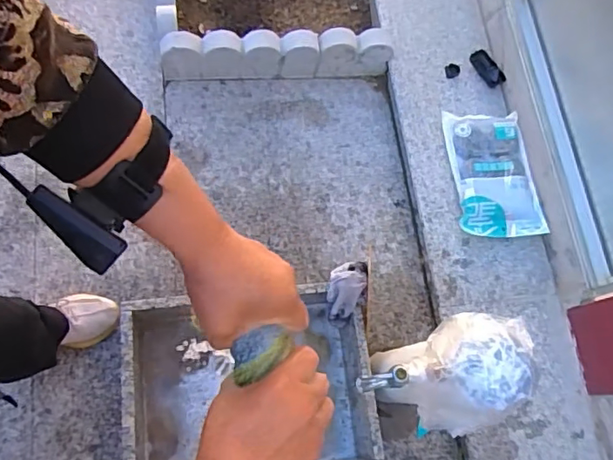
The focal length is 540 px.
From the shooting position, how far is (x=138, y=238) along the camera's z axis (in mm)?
1210

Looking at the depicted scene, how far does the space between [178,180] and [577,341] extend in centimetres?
110.8

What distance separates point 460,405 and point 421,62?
3.208ft

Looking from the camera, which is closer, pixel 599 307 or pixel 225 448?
pixel 225 448

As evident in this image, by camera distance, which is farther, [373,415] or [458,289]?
[458,289]

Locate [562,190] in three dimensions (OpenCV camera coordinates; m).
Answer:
(0.594, -0.092, 1.251)

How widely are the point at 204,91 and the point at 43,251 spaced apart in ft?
1.768

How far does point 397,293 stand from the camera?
128.3cm

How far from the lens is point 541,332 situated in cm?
123.2

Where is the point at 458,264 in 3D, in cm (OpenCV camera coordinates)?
(35.1, 7.9, 124.4)

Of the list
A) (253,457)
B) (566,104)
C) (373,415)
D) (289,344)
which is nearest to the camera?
(253,457)

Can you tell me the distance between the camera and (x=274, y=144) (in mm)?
1350

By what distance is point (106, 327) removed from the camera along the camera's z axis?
1.137 meters

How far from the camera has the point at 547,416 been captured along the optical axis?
117.1 centimetres

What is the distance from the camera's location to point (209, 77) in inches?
53.28

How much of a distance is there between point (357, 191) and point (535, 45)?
0.571 metres

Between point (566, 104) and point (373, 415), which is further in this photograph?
point (566, 104)

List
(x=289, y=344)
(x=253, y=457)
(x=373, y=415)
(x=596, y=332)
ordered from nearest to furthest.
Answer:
(x=253, y=457), (x=289, y=344), (x=373, y=415), (x=596, y=332)

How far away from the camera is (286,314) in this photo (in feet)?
1.374

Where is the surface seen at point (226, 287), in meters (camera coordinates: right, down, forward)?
(-0.058, 0.042, 0.391)

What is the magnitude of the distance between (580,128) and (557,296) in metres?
0.393

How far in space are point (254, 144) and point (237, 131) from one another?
0.054 metres

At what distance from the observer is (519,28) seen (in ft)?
4.482
